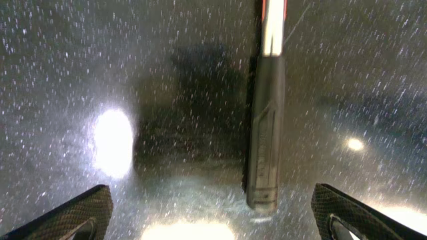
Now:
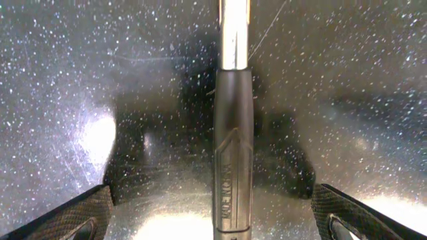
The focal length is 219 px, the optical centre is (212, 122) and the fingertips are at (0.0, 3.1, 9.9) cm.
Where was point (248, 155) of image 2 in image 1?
[280, 124]
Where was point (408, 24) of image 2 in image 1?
[402, 22]
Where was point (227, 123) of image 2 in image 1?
[266, 96]
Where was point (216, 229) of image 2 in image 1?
[250, 187]
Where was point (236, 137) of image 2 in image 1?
[272, 108]
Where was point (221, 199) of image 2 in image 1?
[256, 161]
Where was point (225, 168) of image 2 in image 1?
[262, 134]
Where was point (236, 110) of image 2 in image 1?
[273, 86]
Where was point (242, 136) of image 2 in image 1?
[277, 107]
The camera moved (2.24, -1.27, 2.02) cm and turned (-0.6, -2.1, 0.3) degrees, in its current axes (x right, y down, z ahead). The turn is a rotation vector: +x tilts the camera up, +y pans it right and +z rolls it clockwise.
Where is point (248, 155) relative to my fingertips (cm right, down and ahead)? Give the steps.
Same point in image 1: (280, 124)
Lens distortion: small
Corrected for the turn = (280, 124) rotated by (0.6, 2.1, -0.3) degrees = (289, 121)
Shift in x = 289 - 248 = 41 px
Pixels from centre = 289 - 212 = 77 px
Depth = (focal length * move right - pixels from centre * move ahead) / shift = (219 * 2.24 - 77 * 2.02) / 41 = (490.56 - 155.54) / 41 = 335.02 / 41 = 8.2 cm
Right of the camera = (x - centre x) * depth / focal length = (248 - 212) * 8.2 / 219 = 1.3 cm
Down from the camera = (y - centre y) * depth / focal length = (155 - 122) * 8.2 / 219 = 1.2 cm
Offset = (right, down, depth) - fingertips = (1.3, 1.2, 8.2) - (0.0, 3.1, 9.9) = (1.3, -1.9, -1.7) cm
Is that point where the fingertips would close? no
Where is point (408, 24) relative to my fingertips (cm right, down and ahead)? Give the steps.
Same point in image 1: (402, 22)
Lens distortion: small
Corrected for the turn = (402, 22) rotated by (0.6, 2.1, -0.3) degrees = (417, 15)
Shift in x = 417 - 408 = 9 px, too small to triangulate
Depth ≈ 8.2 cm
Right of the camera = (x - centre x) * depth / focal length = (408 - 212) * 8.2 / 219 = 7.3 cm
Down from the camera = (y - centre y) * depth / focal length = (24 - 122) * 8.2 / 219 = -3.7 cm
Offset = (right, down, depth) - fingertips = (7.3, -3.7, 8.2) - (0.0, 3.1, 9.9) = (7.3, -6.8, -1.7) cm
Is that point where the fingertips would close? no
